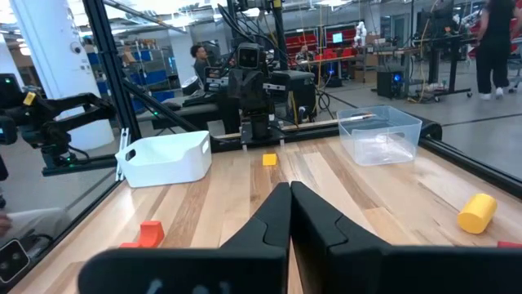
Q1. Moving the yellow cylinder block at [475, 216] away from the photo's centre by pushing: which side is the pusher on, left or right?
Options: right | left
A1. left

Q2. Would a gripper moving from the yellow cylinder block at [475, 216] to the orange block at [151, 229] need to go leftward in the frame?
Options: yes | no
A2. yes

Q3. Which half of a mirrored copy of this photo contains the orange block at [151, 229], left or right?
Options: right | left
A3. right

